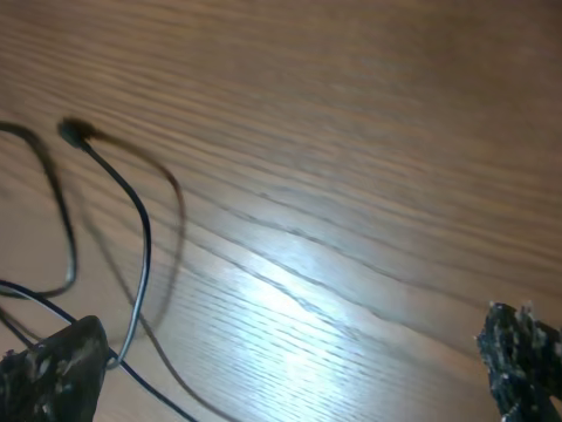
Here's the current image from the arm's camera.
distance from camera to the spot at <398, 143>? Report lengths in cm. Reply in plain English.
Looks like 19.5 cm.
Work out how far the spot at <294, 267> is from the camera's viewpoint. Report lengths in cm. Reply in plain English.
The camera is 23.1 cm from the spot at <294, 267>.
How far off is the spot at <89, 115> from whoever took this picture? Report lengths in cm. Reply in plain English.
Looks like 25.5 cm.
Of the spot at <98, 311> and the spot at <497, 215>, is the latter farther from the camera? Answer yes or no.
no
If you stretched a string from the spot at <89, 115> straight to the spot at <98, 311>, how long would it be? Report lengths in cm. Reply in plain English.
Roughly 14.9 cm.
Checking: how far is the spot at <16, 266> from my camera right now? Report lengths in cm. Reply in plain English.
About 31.6 cm from the camera.
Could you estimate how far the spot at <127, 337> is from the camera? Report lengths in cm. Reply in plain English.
29.0 cm from the camera.
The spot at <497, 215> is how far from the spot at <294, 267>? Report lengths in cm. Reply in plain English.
They're about 11.3 cm apart.
